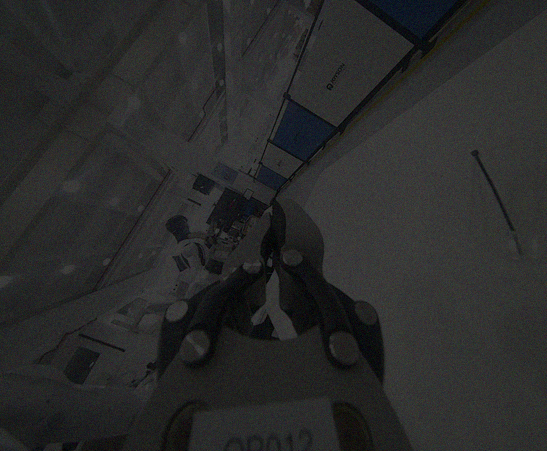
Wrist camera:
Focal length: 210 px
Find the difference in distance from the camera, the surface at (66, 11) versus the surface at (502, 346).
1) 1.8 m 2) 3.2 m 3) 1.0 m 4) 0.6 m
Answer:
2
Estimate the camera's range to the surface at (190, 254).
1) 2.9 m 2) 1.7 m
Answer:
2
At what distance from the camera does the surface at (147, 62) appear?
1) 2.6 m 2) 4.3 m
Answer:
2
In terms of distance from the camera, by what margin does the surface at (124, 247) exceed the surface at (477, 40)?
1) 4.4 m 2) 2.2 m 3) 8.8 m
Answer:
1
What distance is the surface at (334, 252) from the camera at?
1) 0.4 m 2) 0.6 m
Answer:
1
